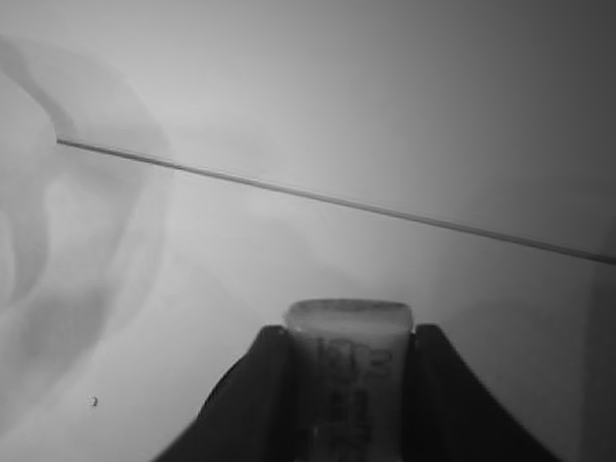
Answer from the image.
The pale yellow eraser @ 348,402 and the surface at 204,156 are 9 inches apart.
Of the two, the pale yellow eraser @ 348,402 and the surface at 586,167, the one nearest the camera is the pale yellow eraser @ 348,402.
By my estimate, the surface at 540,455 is 3 inches from the camera.
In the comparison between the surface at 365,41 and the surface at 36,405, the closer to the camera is the surface at 36,405.
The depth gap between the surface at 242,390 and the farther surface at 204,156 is 10 inches.
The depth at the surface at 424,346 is 4 inches.
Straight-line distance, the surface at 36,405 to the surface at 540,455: 10 inches.
